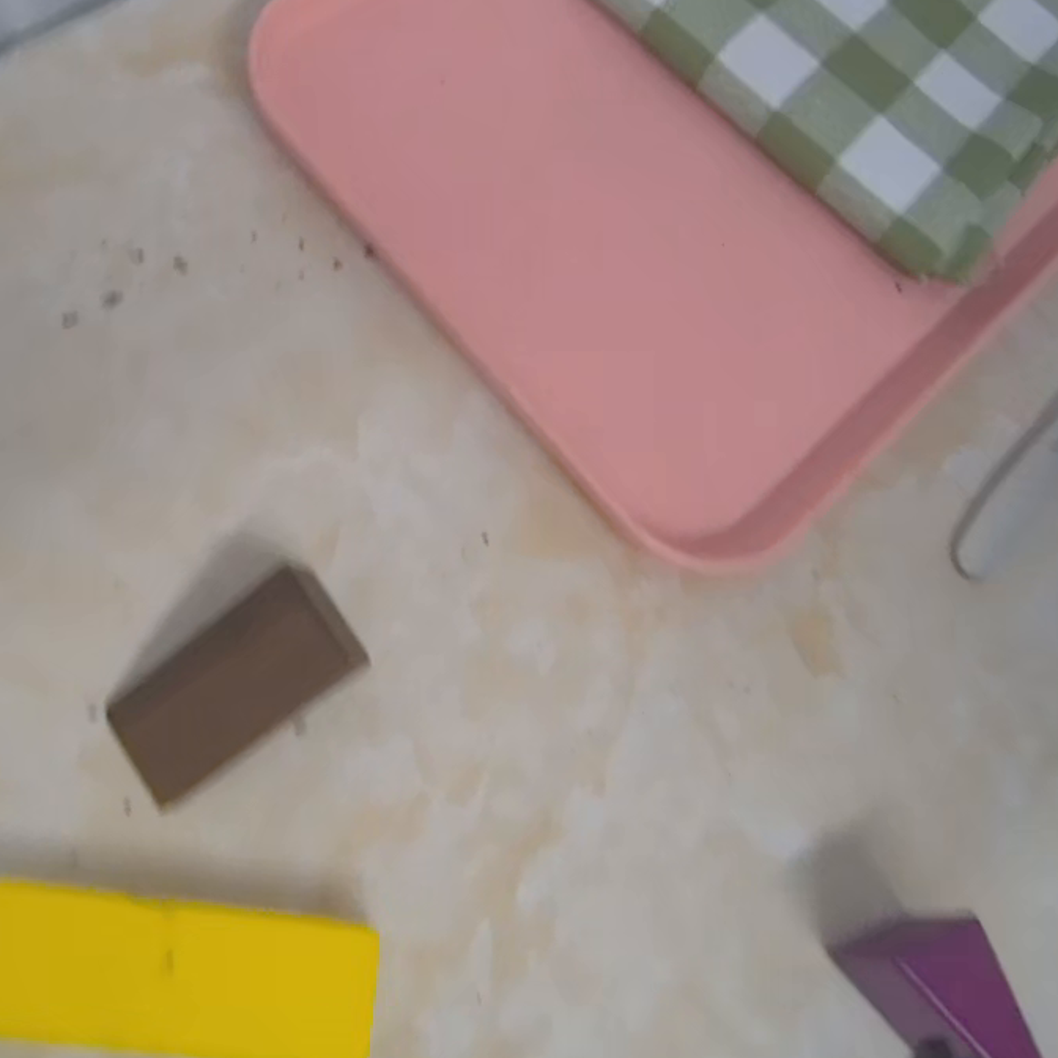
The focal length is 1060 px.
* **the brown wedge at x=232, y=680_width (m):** 0.029
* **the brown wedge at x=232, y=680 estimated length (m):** 0.059
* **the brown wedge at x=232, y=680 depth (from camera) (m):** 0.256
